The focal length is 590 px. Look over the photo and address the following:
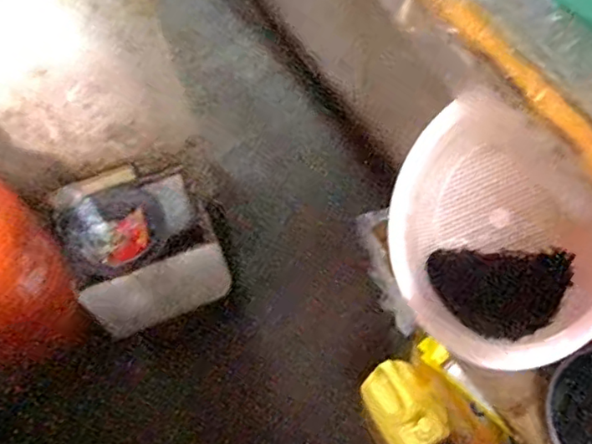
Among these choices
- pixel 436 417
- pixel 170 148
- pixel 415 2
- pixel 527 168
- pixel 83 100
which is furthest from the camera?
pixel 170 148

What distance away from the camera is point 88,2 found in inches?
44.65

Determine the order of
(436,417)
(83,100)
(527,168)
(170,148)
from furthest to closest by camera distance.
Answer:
(170,148)
(83,100)
(436,417)
(527,168)

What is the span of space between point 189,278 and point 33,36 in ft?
2.004

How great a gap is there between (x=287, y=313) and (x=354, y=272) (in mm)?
237

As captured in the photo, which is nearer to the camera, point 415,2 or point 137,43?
point 415,2

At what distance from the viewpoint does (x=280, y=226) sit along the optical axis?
1.729 meters

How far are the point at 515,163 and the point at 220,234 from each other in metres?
1.067

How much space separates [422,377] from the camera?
1209mm

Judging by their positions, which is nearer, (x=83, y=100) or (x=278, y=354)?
(x=83, y=100)

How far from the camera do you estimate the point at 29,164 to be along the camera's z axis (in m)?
1.368

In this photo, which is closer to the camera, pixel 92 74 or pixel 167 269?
pixel 92 74

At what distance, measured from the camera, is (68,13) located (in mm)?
1136

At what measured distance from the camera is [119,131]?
140.9cm

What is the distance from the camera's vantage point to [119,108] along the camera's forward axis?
1.358 m

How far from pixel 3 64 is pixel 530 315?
1030 mm

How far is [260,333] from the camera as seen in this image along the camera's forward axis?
5.484 ft

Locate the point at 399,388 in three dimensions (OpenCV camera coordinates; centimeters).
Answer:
(21.6, 34.7, 118.9)

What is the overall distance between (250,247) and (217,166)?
0.852 ft

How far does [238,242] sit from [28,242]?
55.5 centimetres

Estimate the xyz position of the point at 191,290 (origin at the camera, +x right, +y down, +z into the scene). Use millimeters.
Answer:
(-254, 173, 1480)

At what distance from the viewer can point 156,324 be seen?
145.3 cm

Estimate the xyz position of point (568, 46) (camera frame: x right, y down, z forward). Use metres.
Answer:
(0.219, -0.140, 0.460)
